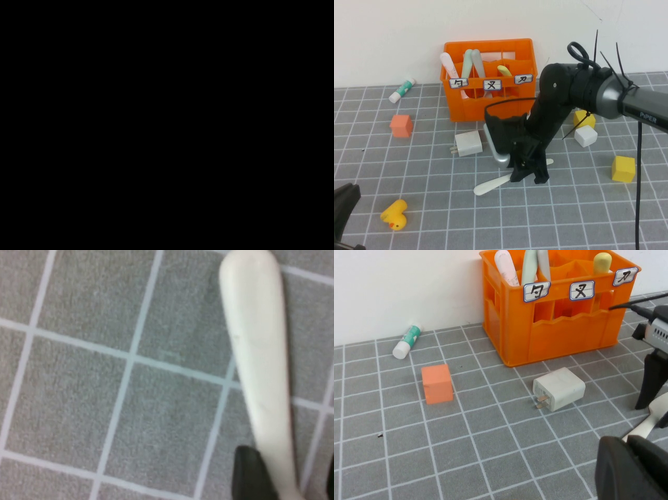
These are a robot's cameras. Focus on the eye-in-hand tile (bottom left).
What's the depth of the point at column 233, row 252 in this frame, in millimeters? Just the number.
127

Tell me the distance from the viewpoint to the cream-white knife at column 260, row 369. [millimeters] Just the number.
126

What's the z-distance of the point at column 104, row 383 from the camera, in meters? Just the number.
0.131

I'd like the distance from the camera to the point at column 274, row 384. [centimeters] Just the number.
12.6

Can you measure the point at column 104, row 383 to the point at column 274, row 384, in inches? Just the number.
2.6

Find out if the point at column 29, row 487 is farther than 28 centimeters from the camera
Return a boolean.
false

